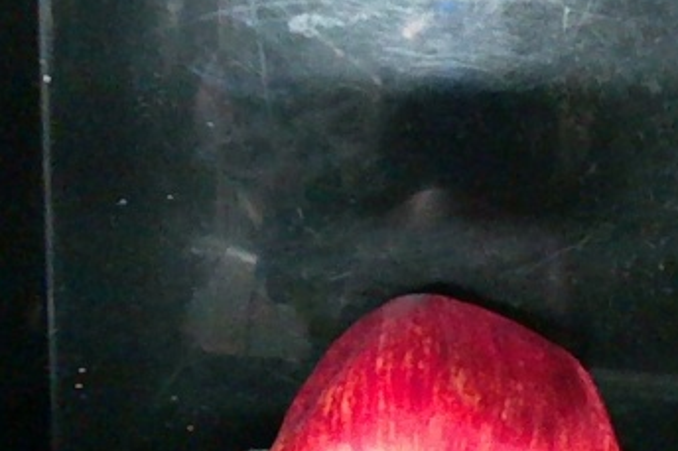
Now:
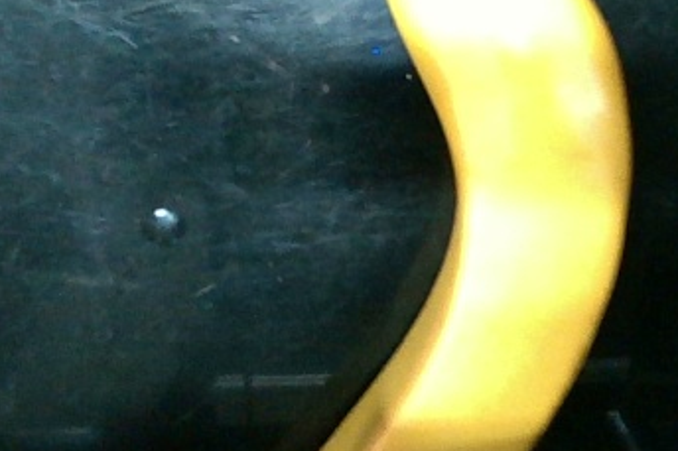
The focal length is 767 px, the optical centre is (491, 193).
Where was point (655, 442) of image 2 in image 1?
out of view
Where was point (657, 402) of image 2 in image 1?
out of view
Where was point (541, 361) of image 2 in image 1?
out of view
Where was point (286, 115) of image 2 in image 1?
out of view
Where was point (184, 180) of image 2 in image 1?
out of view
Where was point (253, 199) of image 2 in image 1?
out of view
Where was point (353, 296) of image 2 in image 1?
out of view
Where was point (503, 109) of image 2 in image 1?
out of view
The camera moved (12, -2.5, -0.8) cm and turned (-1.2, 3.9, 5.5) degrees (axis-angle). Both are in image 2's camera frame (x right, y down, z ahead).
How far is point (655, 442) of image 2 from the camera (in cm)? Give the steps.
Match in image 1: out of view, so can't triangulate
Estimated depth ≈ 20.7 cm
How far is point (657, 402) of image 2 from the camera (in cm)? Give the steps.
Match in image 1: out of view, so can't triangulate
Estimated depth ≈ 20.4 cm
